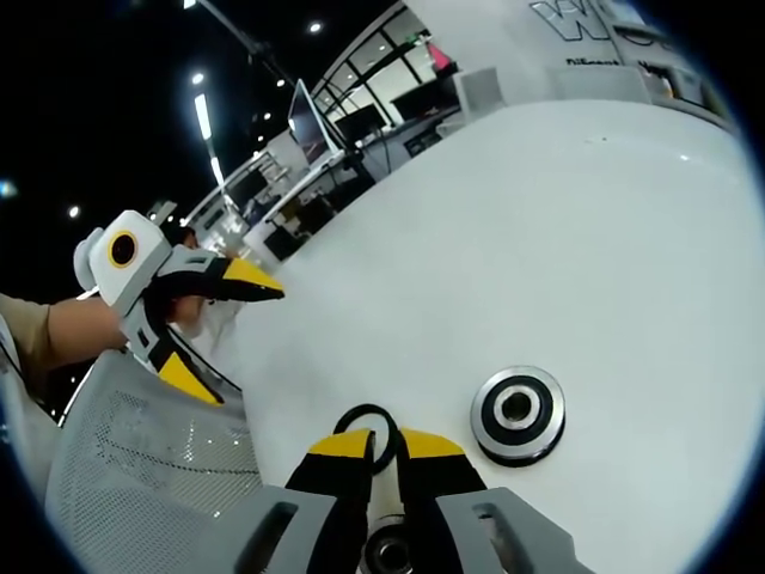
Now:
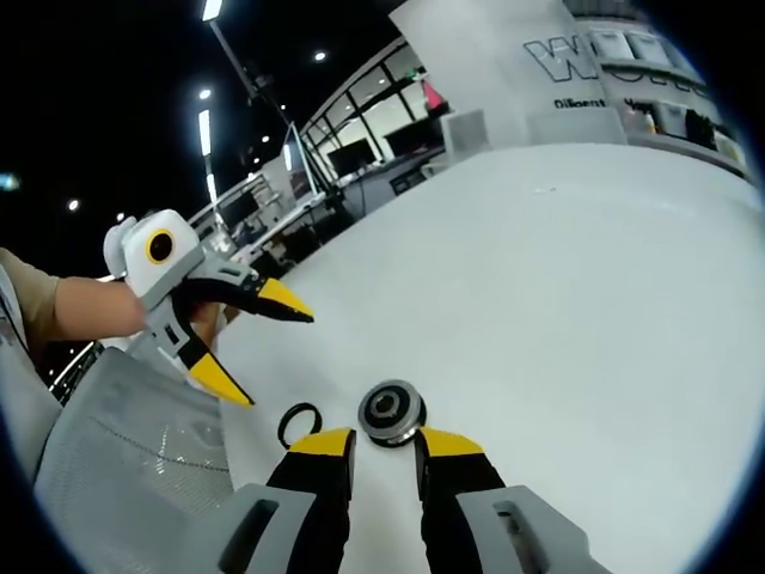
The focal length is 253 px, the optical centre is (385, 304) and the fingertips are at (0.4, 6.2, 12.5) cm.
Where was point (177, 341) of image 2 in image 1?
[147, 344]
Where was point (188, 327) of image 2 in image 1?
[161, 327]
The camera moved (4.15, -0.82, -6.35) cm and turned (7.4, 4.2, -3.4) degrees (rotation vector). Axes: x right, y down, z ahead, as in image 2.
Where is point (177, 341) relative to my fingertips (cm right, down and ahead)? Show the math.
Match in image 1: (147, 344)
Lens distortion: too large to triangulate
Estimated depth ≈ 13.8 cm
Right of the camera ≈ -15.3 cm
Down from the camera ≈ 2.7 cm
Offset = (right, down, depth) − fingertips = (-15.3, 2.7, 13.8) − (0.4, 6.2, 12.5) = (-15.7, -3.5, 1.3) cm
Would the fingertips close on that exact spot? no
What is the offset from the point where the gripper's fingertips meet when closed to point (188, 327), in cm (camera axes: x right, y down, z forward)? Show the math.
Match in image 1: (161, 327)
Lens distortion: too large to triangulate
Estimated depth ≈ 15.2 cm
Right of the camera ≈ -15.3 cm
Down from the camera ≈ 1.8 cm
Offset = (right, down, depth) − fingertips = (-15.3, 1.8, 15.2) − (0.4, 6.2, 12.5) = (-15.7, -4.4, 2.7) cm
Would the fingertips close on that exact spot? no
